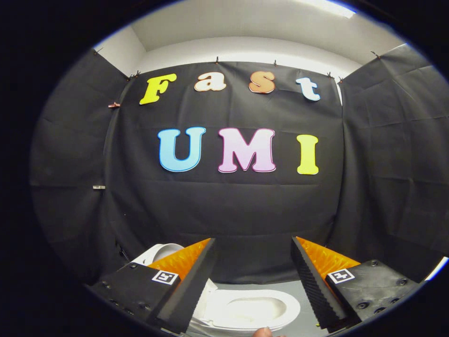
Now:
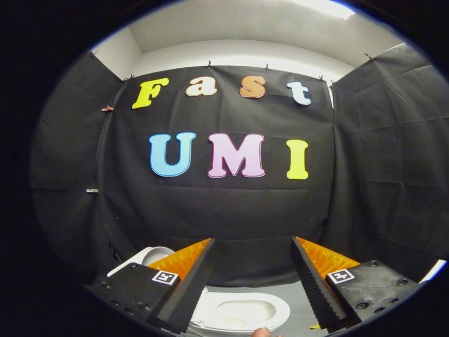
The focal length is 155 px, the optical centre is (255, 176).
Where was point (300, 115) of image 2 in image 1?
[310, 111]
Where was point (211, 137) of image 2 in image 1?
[221, 132]
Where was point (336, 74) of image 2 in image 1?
[344, 70]
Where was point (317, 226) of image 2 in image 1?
[327, 223]
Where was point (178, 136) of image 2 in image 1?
[188, 131]
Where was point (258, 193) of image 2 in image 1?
[269, 188]
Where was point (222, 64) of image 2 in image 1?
[230, 60]
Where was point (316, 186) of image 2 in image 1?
[327, 181]
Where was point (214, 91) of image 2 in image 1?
[223, 86]
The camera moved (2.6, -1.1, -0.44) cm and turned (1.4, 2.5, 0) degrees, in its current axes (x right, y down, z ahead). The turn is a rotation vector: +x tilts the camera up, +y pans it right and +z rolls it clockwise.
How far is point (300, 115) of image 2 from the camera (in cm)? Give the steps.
Match in image 1: (310, 111)
Lens distortion: too large to triangulate
Depth ≈ 104.3 cm
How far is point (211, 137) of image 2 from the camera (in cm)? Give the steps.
Match in image 1: (221, 132)
Lens distortion: too large to triangulate
Depth ≈ 89.7 cm
